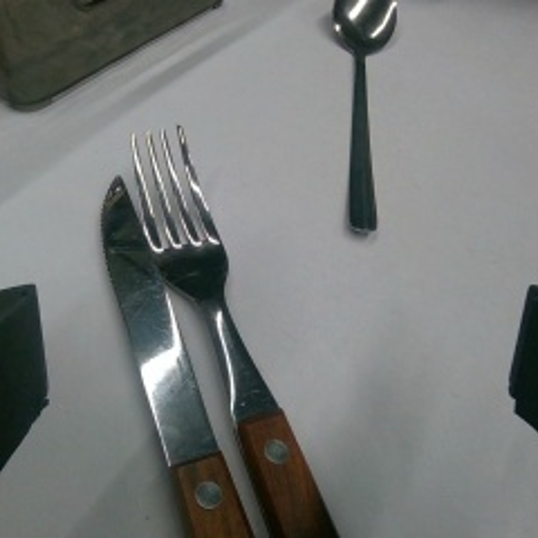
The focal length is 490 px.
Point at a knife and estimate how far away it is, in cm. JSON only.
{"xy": [211, 507], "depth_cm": 10.8}
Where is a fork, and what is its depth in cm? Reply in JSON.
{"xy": [189, 252], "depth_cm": 16.3}
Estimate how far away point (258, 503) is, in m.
0.118
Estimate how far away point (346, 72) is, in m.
0.248
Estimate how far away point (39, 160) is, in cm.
19.0
